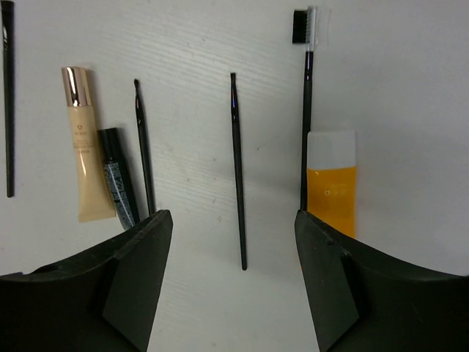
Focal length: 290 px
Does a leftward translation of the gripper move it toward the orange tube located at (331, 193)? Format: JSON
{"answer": false}
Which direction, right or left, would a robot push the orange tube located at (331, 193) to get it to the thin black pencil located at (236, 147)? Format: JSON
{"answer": "left"}
